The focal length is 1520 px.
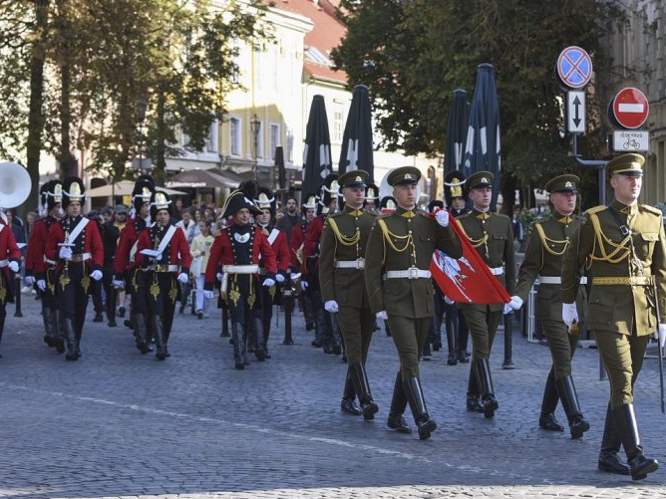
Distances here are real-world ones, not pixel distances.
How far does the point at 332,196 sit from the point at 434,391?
21.7 ft

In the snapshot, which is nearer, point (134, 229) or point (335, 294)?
point (335, 294)

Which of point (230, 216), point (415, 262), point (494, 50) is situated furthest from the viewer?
point (494, 50)

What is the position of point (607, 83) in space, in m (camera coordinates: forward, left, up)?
(49.38, -8.98, 5.44)

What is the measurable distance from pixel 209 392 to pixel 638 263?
5750 millimetres

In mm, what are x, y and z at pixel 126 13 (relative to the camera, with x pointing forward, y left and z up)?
(35504, 4835, 5524)

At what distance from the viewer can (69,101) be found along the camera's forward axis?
3664cm

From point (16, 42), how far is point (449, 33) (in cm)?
1276

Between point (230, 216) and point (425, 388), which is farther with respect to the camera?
point (230, 216)

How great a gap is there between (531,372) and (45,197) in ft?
23.7

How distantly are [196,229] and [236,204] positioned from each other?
1219 centimetres

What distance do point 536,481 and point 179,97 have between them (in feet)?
103

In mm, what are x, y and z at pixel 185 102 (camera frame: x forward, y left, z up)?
(40465, 3919, 3933)

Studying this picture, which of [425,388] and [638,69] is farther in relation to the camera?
[638,69]

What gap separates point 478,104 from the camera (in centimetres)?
1932

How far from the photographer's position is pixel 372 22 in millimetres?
52537

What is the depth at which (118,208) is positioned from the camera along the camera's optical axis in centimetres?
2718

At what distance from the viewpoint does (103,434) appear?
10922mm

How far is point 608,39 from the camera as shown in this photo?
5454 cm

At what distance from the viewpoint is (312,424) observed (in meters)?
11.5

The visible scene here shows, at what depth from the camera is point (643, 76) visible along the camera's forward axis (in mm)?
46896

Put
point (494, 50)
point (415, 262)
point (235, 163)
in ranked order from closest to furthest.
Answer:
point (415, 262) → point (494, 50) → point (235, 163)

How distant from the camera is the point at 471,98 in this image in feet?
151
